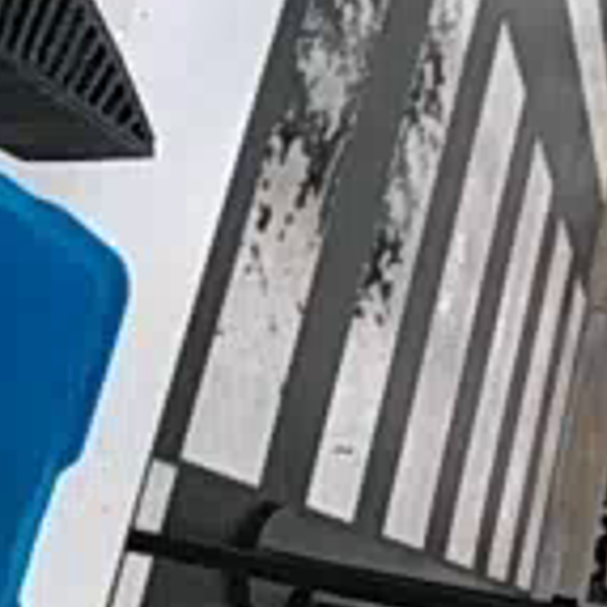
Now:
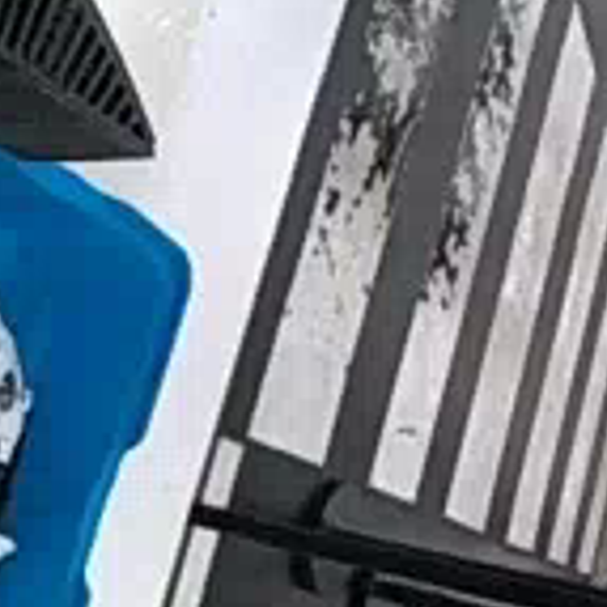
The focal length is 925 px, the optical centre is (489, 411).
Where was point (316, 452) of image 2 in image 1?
[251, 473]
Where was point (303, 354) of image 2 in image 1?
[236, 374]
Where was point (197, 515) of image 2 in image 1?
[131, 539]
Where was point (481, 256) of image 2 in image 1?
[415, 275]
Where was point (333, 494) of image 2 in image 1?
[269, 515]
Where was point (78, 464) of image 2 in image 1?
[11, 483]
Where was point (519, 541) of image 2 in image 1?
[459, 558]
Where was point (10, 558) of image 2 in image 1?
out of view
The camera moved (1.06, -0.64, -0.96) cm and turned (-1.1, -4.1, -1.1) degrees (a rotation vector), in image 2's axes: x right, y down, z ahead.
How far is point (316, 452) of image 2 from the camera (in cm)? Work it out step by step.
Match in image 1: (251, 473)
Lens distortion: small
With the camera's turn undone = (251, 473) rotated by (1.1, 4.1, 1.1) degrees = (320, 450)
Disparity in x = 320 - 316 = 4 px, too small to triangulate
Depth ≈ 249.9 cm
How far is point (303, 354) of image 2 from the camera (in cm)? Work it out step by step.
Match in image 1: (236, 374)
Lens distortion: small
With the camera's turn undone = (236, 374) rotated by (1.1, 4.1, 1.1) degrees = (307, 353)
Disparity in x = 307 - 303 = 4 px, too small to triangulate
Depth ≈ 233.9 cm
